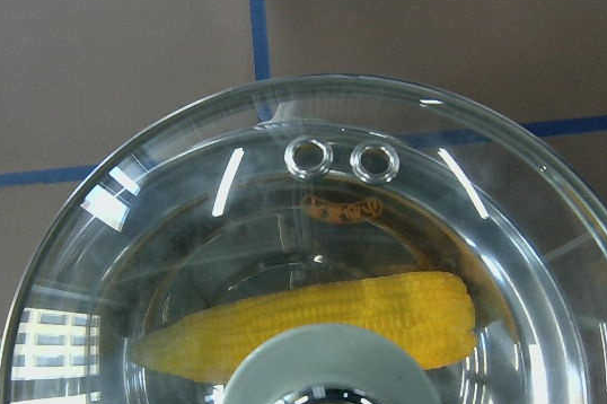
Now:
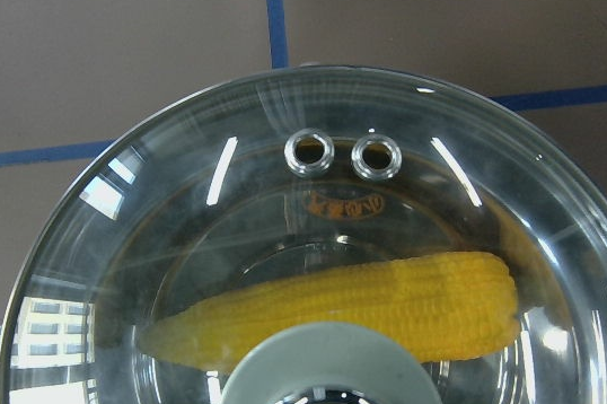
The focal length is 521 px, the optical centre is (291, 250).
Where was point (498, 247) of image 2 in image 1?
[458, 268]
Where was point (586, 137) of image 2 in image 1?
hidden
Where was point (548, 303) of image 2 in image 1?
[501, 319]
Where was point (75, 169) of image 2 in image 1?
[70, 191]
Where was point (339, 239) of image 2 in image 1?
[315, 259]
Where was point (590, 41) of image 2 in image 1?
[544, 80]
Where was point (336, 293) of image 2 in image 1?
[312, 309]
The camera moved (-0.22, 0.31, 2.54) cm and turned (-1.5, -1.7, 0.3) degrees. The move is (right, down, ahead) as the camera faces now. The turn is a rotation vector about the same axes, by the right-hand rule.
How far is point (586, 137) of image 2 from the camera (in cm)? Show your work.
In image 1: hidden, so can't triangulate
Estimated depth ~ 31.2 cm
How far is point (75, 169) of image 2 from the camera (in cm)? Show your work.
In image 1: (70, 191)
Lens distortion: small
With the camera's turn undone = (70, 191) rotated by (1.5, 1.7, -0.3) degrees = (87, 179)
Disparity in x = 87 - 75 = 12 px
Pixels from centre = 87 - 291 = -204 px
Depth = (focal length * move right - pixels from centre * move ahead) / disparity = (521 * (-0.22) - (-204) * 2.54) / 12 = (-114.62 - (-518.16)) / 12 = 403.54 / 12 = 33.6 cm
